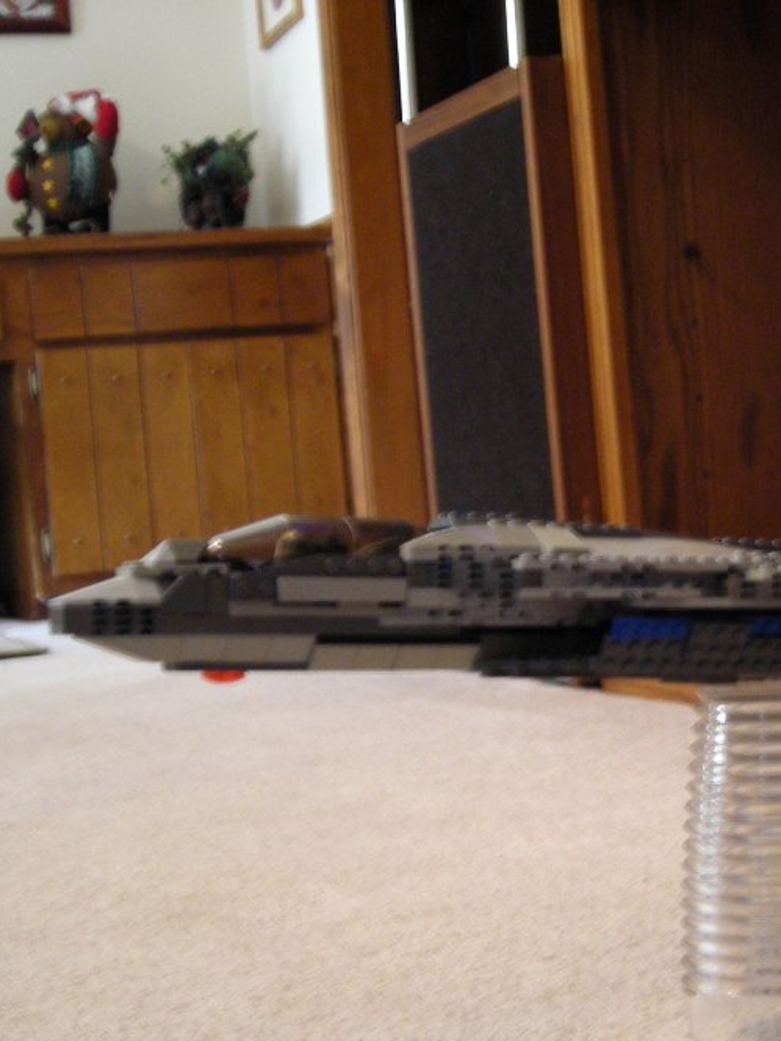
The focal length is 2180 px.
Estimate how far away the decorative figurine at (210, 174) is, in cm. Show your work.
Opposite edges: (210, 136), (210, 229)
Actual size: about 19.3 cm
Size in pixels = 229 - 136 = 93 px
Depth = focal length * actual size / size in pixels = 2180 * 19.3 / 93 = 452.4 cm
